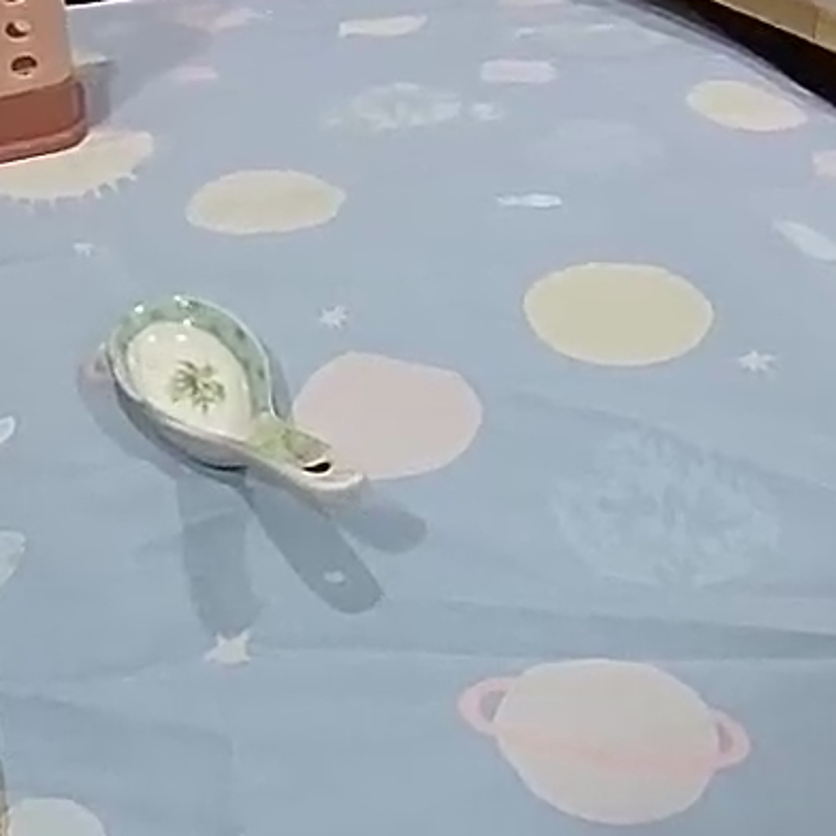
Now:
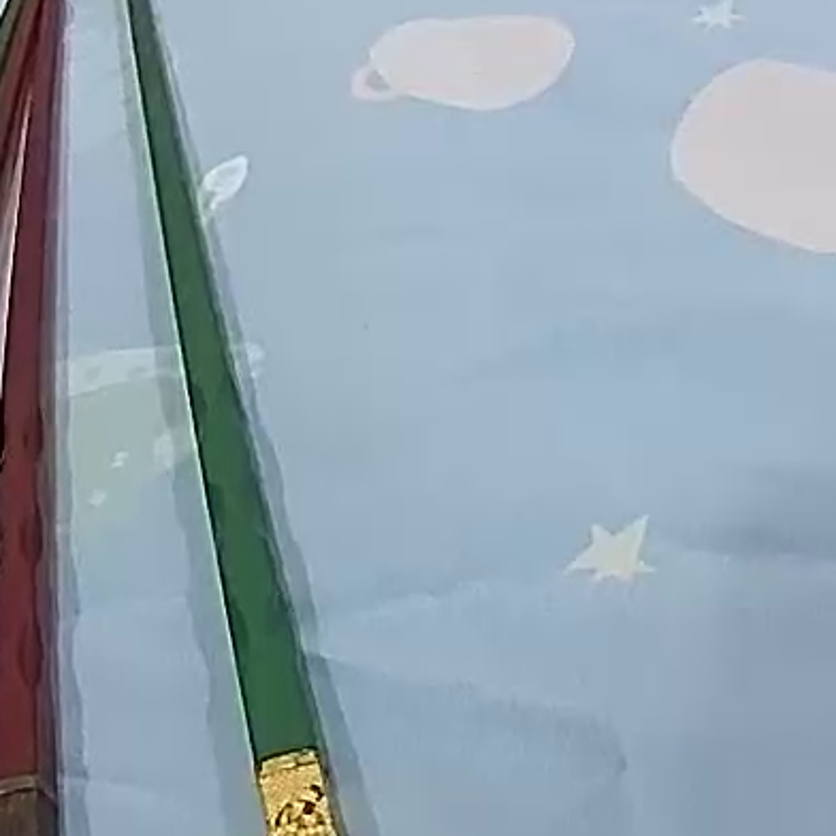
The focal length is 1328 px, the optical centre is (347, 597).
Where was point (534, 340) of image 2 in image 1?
[192, 533]
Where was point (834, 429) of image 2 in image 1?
[369, 578]
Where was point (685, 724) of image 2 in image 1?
[268, 734]
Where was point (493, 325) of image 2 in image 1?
[168, 525]
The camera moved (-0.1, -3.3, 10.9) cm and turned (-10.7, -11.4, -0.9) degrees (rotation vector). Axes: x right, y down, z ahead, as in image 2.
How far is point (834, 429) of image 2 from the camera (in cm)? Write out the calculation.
In image 1: (369, 578)
Lens distortion: too large to triangulate
Depth: about 15.5 cm
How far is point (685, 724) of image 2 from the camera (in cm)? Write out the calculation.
In image 1: (268, 734)
Lens distortion: too large to triangulate
Depth: about 13.5 cm
